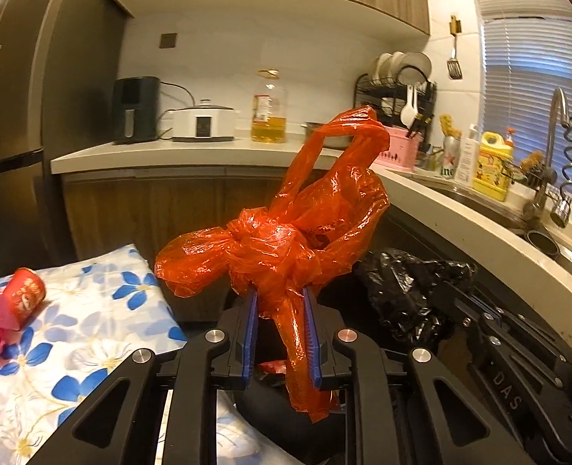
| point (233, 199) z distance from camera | 75 cm. |
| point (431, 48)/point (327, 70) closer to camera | Point (431, 48). |
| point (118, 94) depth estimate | 74 cm. |
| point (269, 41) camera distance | 99 cm. |
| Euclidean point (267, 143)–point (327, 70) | 65 cm. |
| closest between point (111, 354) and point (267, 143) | Point (111, 354). |
